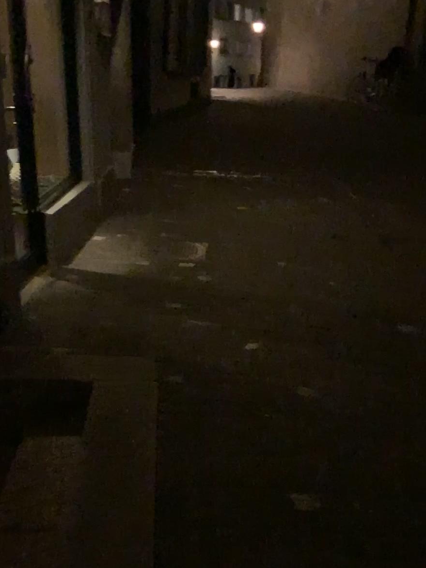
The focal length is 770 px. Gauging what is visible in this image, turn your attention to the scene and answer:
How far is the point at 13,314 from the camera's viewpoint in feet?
13.8

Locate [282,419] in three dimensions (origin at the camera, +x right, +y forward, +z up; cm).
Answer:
(28, 313, -55)

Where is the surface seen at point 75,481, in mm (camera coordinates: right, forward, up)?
(-510, 2784, -734)

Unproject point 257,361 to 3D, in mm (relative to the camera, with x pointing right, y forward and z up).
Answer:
(214, 3737, -379)

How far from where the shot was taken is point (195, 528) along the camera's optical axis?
2353 mm

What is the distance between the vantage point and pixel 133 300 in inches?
183

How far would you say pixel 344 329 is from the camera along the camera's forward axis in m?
4.25

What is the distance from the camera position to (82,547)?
2.24m

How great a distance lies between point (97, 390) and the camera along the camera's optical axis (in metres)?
3.36

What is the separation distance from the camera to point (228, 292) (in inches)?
192

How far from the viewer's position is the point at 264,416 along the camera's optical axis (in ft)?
10.3

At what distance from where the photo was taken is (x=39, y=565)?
2.34 metres
